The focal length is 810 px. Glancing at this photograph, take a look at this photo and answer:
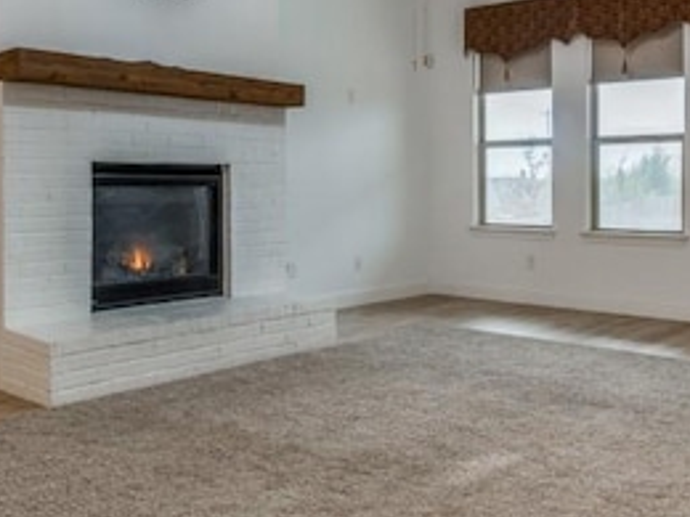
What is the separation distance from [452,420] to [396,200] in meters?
3.75

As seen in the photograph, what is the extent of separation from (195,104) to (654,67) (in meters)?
3.33

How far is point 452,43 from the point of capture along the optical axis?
274 inches

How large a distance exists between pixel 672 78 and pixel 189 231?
11.7 ft

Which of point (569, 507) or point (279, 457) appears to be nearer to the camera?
point (569, 507)

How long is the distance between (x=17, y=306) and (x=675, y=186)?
436 cm

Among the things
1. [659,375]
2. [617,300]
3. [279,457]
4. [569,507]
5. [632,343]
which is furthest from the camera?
[617,300]

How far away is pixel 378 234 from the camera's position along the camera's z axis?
6.77 m

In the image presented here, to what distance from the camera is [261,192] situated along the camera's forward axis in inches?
205

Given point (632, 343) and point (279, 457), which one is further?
point (632, 343)

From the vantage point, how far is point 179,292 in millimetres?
4917

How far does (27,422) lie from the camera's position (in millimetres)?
3547

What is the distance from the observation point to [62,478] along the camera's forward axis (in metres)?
2.88

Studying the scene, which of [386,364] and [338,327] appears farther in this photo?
[338,327]

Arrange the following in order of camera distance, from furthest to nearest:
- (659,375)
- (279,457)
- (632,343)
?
(632,343) > (659,375) > (279,457)

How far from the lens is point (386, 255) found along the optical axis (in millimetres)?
6855

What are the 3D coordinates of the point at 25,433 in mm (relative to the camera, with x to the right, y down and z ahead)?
(-1239, 675, 3399)

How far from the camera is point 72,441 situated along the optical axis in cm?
328

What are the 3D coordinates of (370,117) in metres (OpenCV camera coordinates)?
(0.23, -1.18, 6.66)

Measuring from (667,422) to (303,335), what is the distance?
2236mm

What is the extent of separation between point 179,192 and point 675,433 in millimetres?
3104

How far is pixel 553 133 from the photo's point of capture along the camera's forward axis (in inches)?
252

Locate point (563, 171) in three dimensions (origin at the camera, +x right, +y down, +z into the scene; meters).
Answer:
(1.77, -0.71, 6.31)
